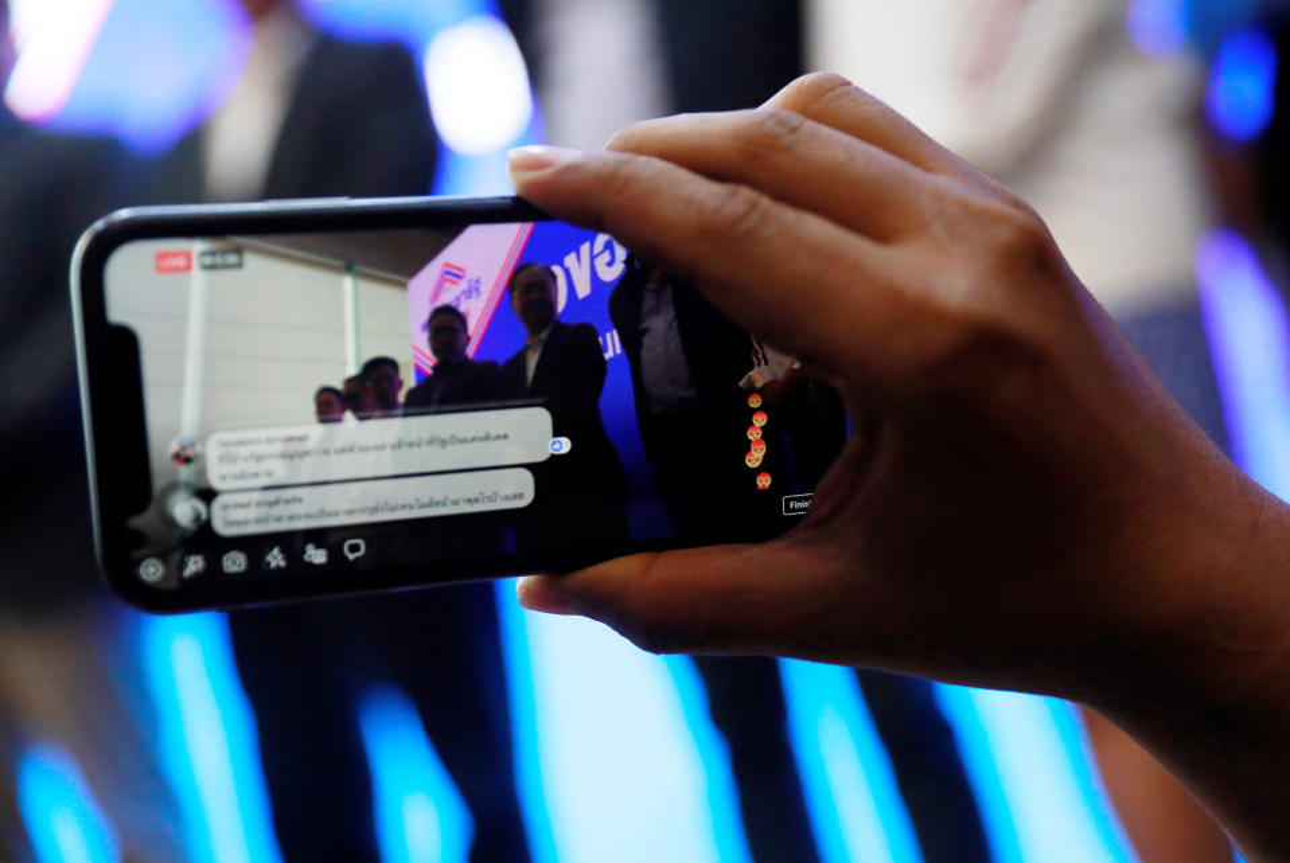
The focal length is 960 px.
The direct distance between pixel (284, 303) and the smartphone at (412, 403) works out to 2.9 cm.
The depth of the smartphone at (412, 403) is 17.3 cm.
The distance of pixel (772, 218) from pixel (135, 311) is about 10.9 cm.
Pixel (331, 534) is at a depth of 16.9 cm.
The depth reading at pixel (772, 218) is 14.4 cm.
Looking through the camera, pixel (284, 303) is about 17.2 cm away.
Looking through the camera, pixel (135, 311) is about 16.4 cm away.
